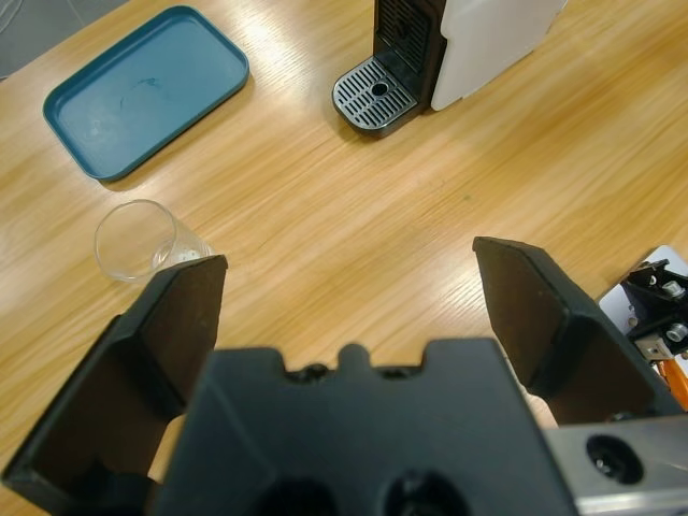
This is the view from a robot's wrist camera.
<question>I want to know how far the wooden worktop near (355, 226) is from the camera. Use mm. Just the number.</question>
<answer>358</answer>
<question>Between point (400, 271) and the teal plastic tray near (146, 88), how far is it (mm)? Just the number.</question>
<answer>394</answer>
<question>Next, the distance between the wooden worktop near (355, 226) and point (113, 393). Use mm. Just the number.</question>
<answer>306</answer>
